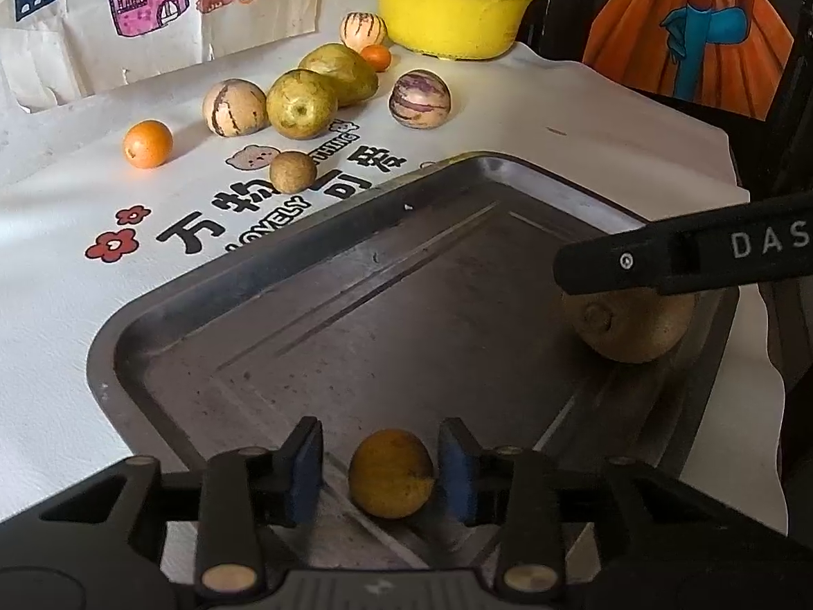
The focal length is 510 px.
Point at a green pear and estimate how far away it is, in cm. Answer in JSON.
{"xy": [301, 102], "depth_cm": 33.2}
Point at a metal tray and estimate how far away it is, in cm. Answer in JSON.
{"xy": [265, 310], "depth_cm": 22.5}
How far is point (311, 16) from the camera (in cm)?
52.2
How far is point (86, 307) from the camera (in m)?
0.223
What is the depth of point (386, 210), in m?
0.285
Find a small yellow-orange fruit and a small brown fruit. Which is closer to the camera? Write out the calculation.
Small yellow-orange fruit: pixel (391, 473), depth ≈ 14.6 cm
Small brown fruit: pixel (293, 172), depth ≈ 29.7 cm
Comparison: 14.6 < 29.7
Closer: small yellow-orange fruit
